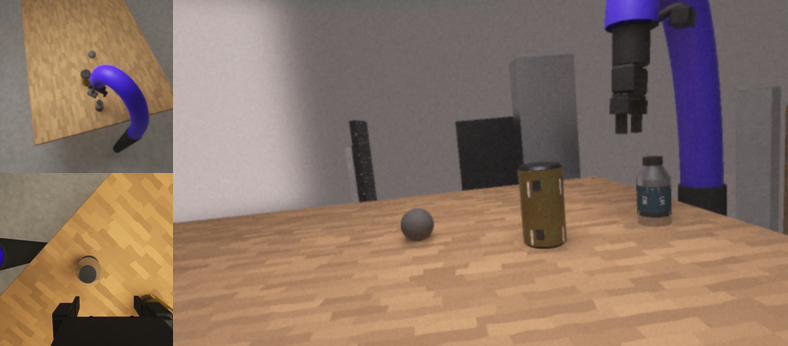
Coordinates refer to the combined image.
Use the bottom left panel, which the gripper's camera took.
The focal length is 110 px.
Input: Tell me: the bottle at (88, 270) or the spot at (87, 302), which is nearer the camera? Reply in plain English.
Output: Looks like the bottle at (88, 270).
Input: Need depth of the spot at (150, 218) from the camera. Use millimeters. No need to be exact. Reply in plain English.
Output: 283 millimetres or so.
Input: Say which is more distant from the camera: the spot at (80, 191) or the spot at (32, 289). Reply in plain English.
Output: The farther one is the spot at (80, 191).
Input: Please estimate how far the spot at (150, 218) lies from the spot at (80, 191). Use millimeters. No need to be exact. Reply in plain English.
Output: roughly 1065 millimetres
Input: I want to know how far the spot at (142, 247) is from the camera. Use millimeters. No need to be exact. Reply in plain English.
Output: Approximately 292 millimetres.
